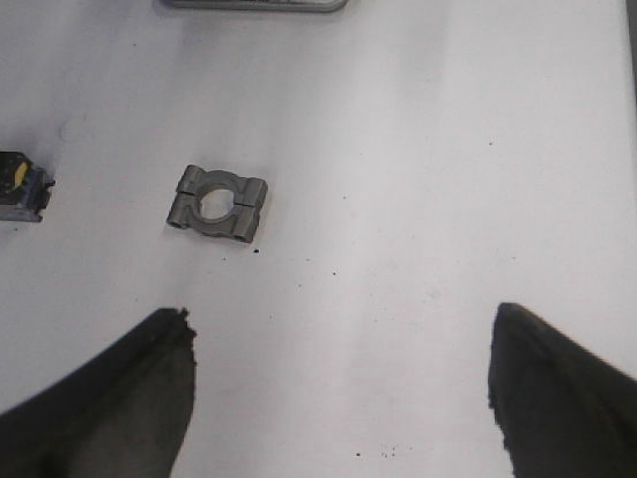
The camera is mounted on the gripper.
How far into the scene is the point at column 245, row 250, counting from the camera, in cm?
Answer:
33.1 cm
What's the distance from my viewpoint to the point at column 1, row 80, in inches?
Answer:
16.1 in
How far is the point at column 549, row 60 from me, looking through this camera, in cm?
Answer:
35.2 cm
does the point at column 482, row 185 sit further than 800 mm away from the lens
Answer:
no
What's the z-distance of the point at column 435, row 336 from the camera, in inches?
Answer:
11.6 in
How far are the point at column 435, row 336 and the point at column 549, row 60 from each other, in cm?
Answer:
19.2 cm
